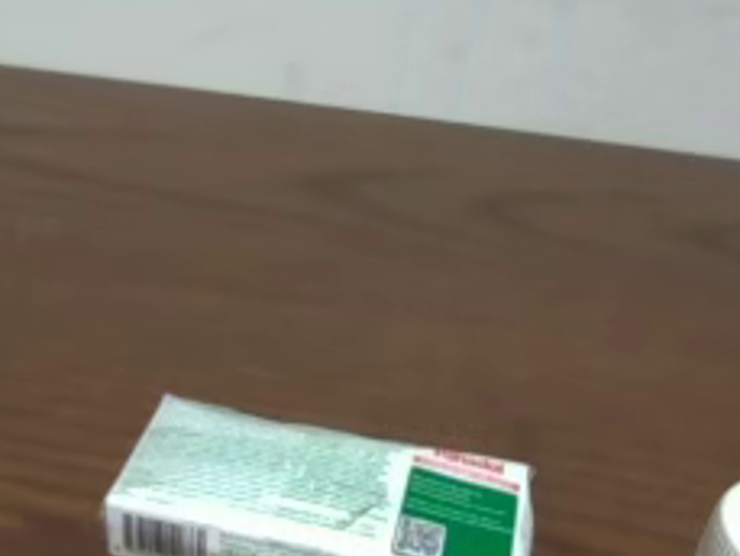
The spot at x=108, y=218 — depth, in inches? ~19.3 inches
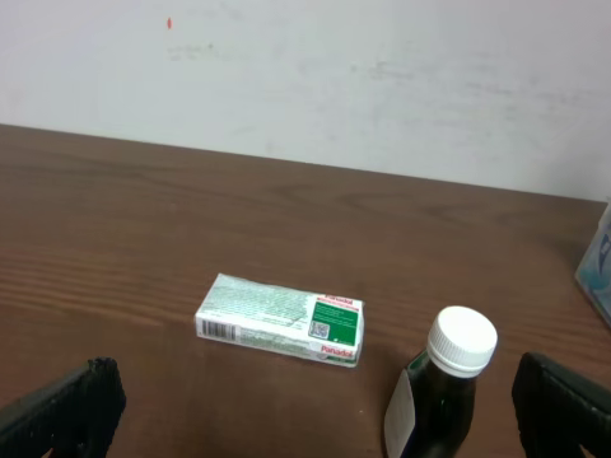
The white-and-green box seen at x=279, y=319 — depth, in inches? ~12.0 inches
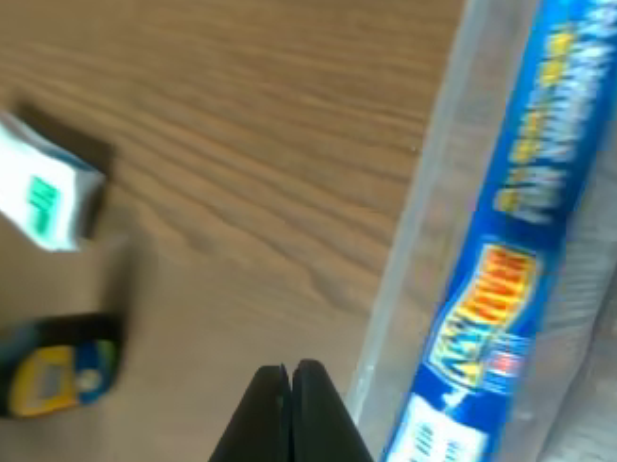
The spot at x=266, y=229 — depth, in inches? ~11.9 inches
